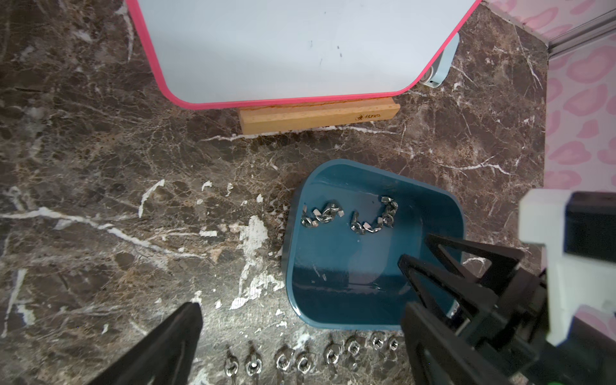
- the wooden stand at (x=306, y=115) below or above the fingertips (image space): above
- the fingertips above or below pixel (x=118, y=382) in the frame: above
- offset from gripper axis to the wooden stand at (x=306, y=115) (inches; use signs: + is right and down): (0, -2)
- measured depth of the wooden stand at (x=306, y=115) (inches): 9
